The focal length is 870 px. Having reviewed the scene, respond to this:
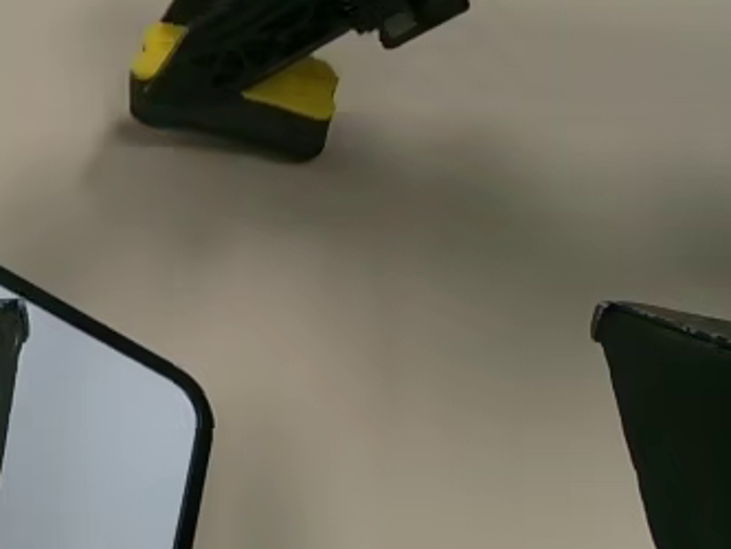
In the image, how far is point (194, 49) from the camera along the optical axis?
254 millimetres

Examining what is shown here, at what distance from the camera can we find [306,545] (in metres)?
0.19

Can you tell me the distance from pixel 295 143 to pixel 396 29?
50 millimetres

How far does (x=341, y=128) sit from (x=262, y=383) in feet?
0.36

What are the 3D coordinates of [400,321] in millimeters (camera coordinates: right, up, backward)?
(9, -13, -238)

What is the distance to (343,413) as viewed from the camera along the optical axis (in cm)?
21.6

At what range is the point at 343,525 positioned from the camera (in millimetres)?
193

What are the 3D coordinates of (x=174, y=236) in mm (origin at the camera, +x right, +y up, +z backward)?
(-58, 12, -258)

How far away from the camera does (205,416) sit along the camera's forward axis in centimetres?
19.0

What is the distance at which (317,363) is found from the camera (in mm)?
228

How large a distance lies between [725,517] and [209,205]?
20.7cm

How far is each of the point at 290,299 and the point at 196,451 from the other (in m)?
0.07

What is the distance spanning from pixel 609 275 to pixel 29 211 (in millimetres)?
176

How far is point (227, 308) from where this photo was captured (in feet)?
0.79

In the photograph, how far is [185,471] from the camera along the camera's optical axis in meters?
0.18

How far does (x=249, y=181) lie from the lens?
27.7 cm

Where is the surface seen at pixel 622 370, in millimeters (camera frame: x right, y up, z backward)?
(29, -11, -105)
